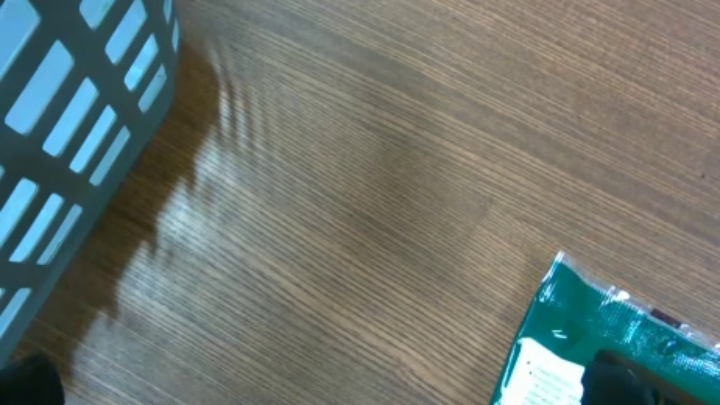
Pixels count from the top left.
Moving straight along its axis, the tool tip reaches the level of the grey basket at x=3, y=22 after two inches.
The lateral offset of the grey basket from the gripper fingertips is three inches left.
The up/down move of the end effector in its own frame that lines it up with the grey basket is two inches up.
